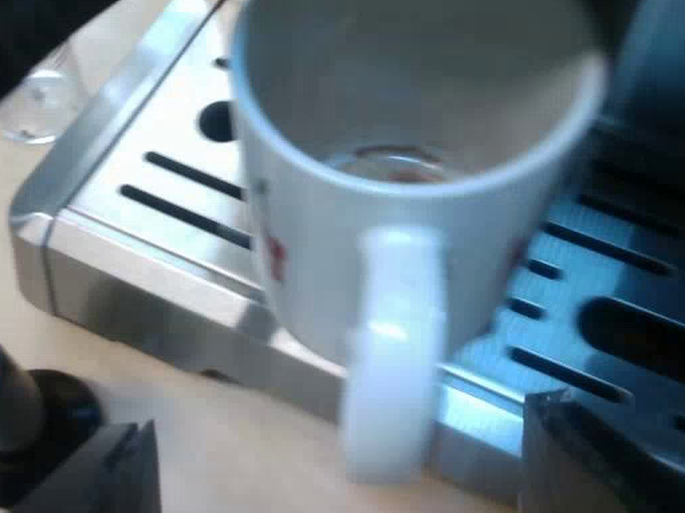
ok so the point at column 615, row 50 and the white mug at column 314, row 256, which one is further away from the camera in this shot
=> The point at column 615, row 50.
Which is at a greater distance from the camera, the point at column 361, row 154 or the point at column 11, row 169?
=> The point at column 11, row 169.
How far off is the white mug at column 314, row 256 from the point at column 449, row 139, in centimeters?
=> 7.4 cm.
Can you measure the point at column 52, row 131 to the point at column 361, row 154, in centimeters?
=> 16.5 cm.
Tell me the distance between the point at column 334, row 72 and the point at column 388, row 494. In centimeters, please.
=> 14.5 cm.
